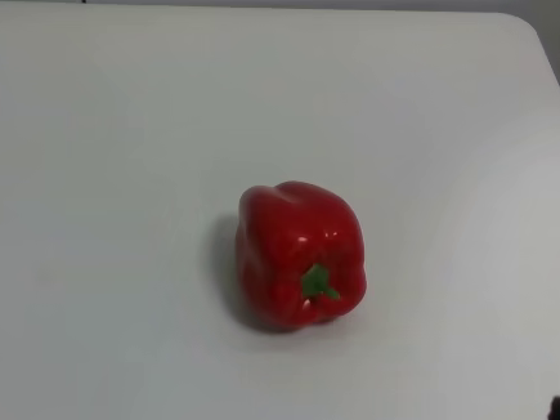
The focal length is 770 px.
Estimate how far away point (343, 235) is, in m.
0.427
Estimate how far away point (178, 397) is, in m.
0.425
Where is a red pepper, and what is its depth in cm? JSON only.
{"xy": [300, 253], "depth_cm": 41.9}
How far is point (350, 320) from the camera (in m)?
0.460
